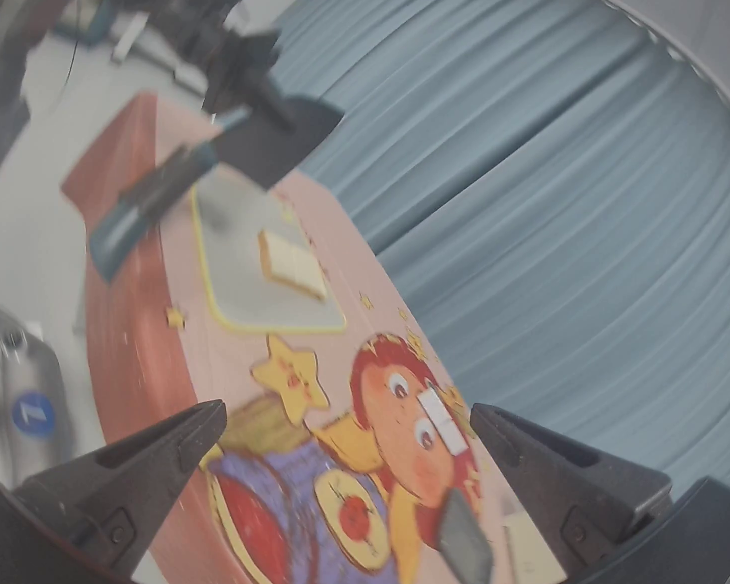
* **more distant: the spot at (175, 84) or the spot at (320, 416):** The spot at (175, 84).
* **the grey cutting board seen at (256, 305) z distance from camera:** 232 mm.
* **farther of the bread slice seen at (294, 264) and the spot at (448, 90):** The spot at (448, 90).
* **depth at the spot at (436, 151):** 1136 mm.
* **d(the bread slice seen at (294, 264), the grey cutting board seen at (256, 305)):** 88 mm.
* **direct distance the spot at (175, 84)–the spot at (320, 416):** 3488 mm.
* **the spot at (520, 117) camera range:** 955 mm.
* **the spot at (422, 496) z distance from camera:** 261 mm.
